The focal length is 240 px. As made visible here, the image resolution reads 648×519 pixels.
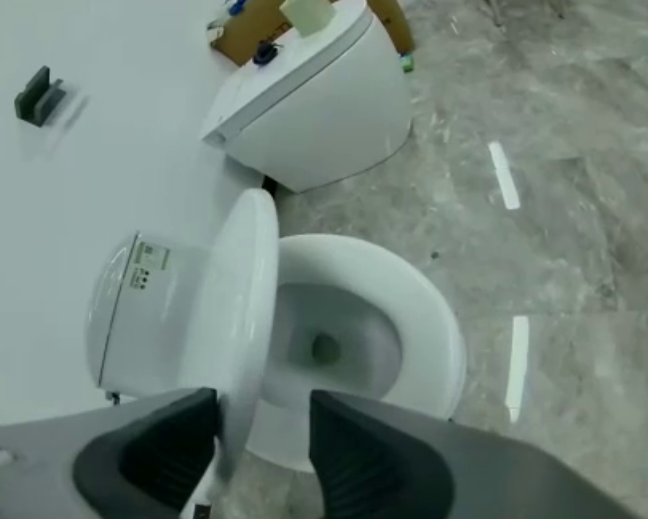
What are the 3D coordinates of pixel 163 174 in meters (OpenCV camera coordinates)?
(-0.587, -0.334, 0.751)

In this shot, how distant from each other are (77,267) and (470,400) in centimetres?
113.5

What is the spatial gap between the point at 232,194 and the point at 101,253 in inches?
24.11

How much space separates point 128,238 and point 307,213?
742 millimetres

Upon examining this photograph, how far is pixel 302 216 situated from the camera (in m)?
1.063

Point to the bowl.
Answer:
[398,328]

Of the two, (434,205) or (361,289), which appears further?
(434,205)

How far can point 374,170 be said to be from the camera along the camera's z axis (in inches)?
36.37

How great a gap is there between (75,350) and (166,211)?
579mm

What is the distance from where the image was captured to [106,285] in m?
0.373

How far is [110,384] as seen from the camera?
0.337 meters

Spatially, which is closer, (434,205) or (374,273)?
(374,273)

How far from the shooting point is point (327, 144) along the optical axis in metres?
0.808

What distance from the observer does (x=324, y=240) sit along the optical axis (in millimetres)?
336

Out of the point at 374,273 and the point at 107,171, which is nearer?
the point at 374,273

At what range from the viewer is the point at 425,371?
0.228 meters

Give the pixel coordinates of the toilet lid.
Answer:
(238, 288)

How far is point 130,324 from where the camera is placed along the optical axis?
398 mm

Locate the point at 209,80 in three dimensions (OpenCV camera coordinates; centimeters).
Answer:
(-51.0, -90.2, 94.9)
